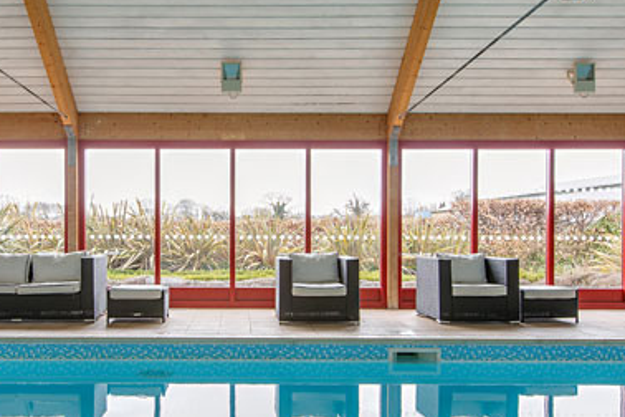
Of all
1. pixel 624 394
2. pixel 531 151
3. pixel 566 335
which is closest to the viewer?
pixel 624 394

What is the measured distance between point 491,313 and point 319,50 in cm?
353

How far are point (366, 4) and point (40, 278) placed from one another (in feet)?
15.3

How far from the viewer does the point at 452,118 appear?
870 cm

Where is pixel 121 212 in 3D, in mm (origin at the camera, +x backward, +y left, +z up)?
(-8317, 2603, -52)

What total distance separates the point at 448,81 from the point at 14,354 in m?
5.90

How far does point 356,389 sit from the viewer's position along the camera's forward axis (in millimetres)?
4859

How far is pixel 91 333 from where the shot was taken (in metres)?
5.80

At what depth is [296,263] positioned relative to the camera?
24.1ft

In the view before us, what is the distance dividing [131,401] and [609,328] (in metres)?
5.11

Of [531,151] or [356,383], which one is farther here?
[531,151]

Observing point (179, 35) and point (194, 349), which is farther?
point (179, 35)

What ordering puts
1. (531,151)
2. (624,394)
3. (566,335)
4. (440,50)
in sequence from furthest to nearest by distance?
1. (531,151)
2. (440,50)
3. (566,335)
4. (624,394)

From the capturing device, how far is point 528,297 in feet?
23.6

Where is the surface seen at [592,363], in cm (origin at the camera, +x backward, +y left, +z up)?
(-596, -251, -141)

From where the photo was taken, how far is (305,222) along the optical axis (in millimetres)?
8608

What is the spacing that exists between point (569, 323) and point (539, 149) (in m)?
2.69

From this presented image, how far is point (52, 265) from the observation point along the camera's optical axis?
684 cm

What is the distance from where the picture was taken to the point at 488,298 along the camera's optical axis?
708 cm

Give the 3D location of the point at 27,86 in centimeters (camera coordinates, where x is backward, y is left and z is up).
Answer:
(-758, 355, 152)

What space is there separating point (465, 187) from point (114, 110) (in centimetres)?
482

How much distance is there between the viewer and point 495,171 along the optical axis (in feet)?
29.4

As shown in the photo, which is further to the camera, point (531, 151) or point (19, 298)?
point (531, 151)
